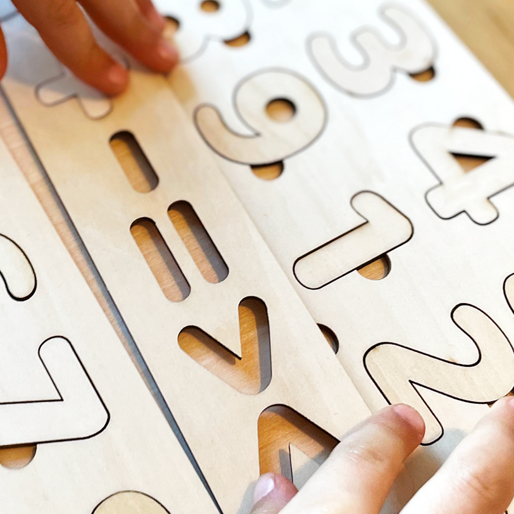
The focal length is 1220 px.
Operator: How wide does the hand have to open to take the birch plywood panel at column 178, row 263? No need to be exact. Answer in a sentence.
Robot: The birch plywood panel at column 178, row 263 measures 5 centimeters across.
